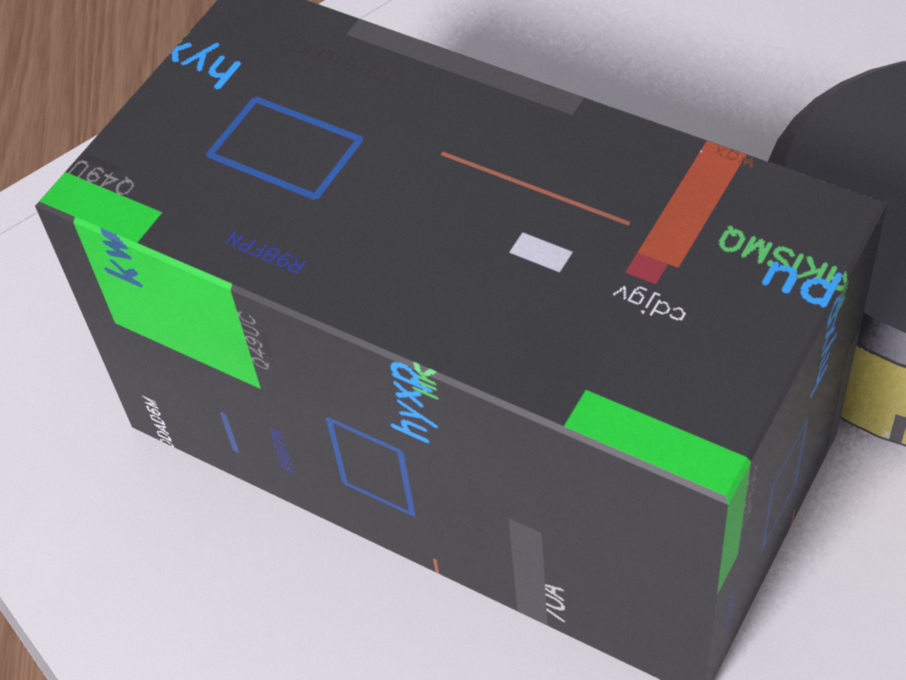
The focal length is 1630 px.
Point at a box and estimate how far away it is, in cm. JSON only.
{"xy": [473, 318], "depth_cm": 26.7}
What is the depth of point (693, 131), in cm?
38.8
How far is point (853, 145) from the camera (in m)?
0.34
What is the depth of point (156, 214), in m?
0.28
